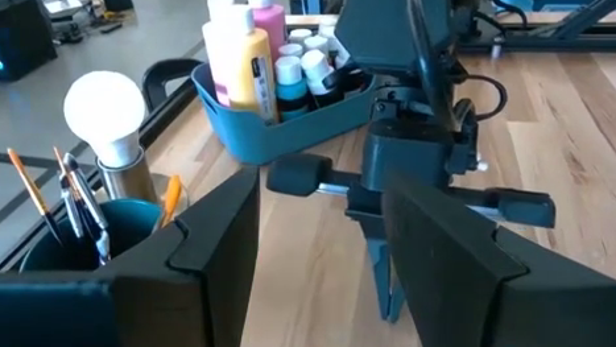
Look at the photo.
1. The gripper tips — how far from the grey-blue bin at (255,141)?
Options: 33.0 cm | 22.7 cm
33.0 cm
2. Horizontal alignment with the dark cup at (132,215) requires moving which way, left or right?
Options: left | right
left
3. In the hand cam, gripper up or down to aim squarely at the dark cup at (132,215)?
Options: down | up
down
4. remaining fingertip advance to the dark cup at (132,215)?
Options: 25.6 cm | 13.6 cm
13.6 cm
